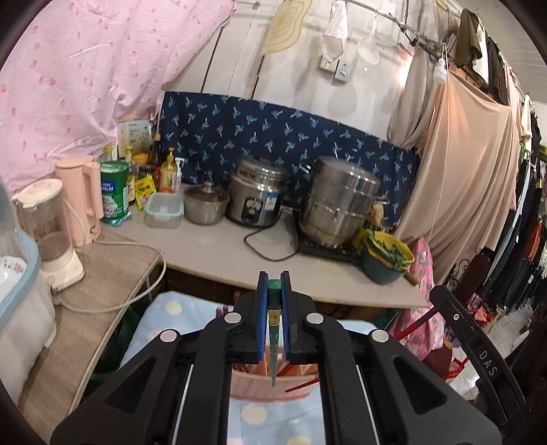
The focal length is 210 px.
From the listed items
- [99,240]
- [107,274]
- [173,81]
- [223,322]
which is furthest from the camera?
[173,81]

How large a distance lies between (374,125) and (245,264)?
1055 millimetres

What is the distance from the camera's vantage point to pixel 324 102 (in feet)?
3.265

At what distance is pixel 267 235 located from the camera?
871 mm

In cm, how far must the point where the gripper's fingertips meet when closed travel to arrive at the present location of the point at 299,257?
67.7

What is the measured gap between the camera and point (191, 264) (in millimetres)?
592

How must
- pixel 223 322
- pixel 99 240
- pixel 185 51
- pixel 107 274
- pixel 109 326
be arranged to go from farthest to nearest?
pixel 185 51, pixel 99 240, pixel 107 274, pixel 109 326, pixel 223 322

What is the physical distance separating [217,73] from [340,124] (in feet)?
2.345

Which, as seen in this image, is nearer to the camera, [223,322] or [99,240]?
[223,322]

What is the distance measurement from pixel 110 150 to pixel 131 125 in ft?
0.596

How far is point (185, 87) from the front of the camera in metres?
0.927

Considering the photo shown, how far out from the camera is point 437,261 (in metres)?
1.084

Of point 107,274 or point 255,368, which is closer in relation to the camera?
point 255,368

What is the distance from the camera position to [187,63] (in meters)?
0.808

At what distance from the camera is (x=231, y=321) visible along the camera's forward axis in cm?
7.4

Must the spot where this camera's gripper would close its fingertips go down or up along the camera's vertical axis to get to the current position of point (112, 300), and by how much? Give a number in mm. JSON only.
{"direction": "down", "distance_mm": 144}

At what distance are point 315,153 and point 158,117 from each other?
86.9cm

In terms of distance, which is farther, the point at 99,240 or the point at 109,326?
the point at 99,240

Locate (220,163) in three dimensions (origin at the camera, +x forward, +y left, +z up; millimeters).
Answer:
(1056, 283, 310)

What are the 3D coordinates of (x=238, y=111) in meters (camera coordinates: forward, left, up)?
(0.917, 0.175, 0.541)

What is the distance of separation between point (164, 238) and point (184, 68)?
0.951 metres

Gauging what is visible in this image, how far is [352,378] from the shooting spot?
4.4 cm

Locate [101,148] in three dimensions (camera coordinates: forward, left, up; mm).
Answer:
(584, 687, 290)

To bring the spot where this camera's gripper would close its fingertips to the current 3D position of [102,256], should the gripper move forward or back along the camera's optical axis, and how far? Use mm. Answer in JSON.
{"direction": "forward", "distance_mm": 309}

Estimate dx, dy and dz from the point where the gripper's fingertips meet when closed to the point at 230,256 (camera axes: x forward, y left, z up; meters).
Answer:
(0.554, 0.144, -0.079)

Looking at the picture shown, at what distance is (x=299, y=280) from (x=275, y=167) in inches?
18.24

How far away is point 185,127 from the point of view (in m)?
0.961
